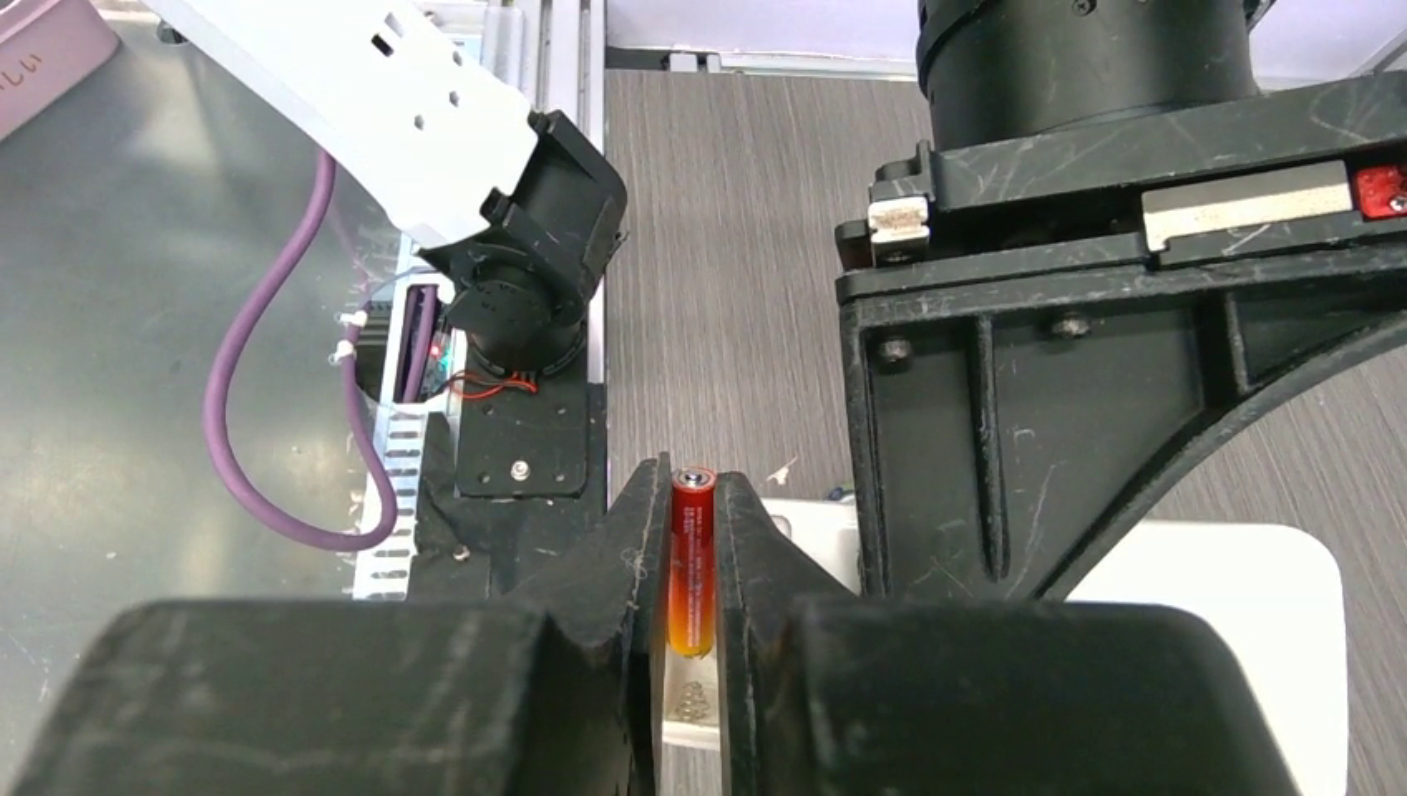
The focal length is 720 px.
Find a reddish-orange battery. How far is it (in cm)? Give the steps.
Position in the image: (691, 518)
Endpoints: (690, 655), (692, 468)
Size in pixels = sqrt((692 - 690)^2 + (655 - 468)^2) = 187 px
Real size: about 3.3 cm
Distance = focal length * real size / size in pixels = 720 * 3.3 / 187 = 12.7 cm
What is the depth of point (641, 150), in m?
0.506
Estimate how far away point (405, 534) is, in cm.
37.8
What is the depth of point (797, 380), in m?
0.443
